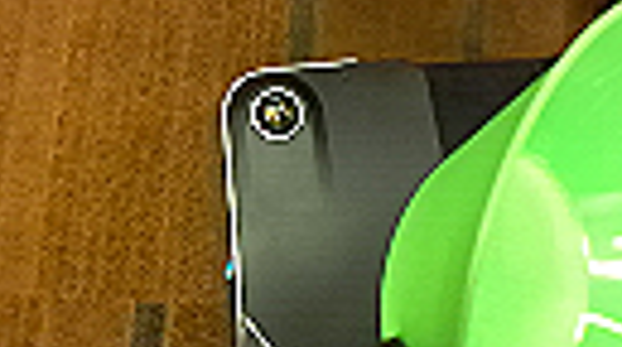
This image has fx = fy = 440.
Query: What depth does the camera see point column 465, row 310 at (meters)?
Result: 0.098
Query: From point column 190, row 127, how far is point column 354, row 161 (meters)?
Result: 0.370
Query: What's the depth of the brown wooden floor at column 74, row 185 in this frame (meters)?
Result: 0.704
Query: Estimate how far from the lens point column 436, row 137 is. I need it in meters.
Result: 0.473
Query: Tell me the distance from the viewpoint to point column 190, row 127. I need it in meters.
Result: 0.729
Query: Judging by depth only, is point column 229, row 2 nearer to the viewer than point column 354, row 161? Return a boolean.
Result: False
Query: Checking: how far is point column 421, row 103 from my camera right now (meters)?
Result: 0.480
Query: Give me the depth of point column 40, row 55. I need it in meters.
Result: 0.718
